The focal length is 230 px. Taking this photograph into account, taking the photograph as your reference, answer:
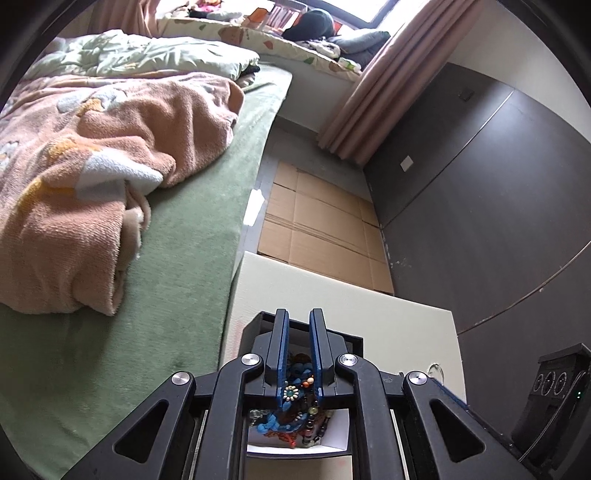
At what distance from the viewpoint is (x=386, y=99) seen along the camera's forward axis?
1.104 m

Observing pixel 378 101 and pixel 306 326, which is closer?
pixel 306 326

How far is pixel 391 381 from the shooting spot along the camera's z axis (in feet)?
0.227

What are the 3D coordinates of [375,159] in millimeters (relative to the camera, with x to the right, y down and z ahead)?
(597, -743, 1549)

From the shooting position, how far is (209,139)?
30.2 centimetres

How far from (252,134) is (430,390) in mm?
510

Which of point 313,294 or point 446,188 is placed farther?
point 446,188

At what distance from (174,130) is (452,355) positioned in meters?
0.603

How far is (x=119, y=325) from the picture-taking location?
155 mm

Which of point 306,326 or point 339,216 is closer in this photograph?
point 306,326

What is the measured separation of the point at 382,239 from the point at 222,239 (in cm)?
115.6

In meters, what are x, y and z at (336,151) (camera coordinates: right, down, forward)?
(0.282, -0.754, 1.484)

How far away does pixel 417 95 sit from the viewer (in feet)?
3.555

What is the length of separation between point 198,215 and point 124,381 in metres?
0.209

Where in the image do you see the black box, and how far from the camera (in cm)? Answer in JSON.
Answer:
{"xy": [355, 342], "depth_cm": 20.3}

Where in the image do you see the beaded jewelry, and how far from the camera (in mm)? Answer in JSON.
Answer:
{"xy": [296, 395], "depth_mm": 161}

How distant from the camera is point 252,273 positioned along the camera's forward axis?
10.05 inches

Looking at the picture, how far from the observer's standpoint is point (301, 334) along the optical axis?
19.7 cm

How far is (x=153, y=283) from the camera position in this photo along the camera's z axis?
19.4cm
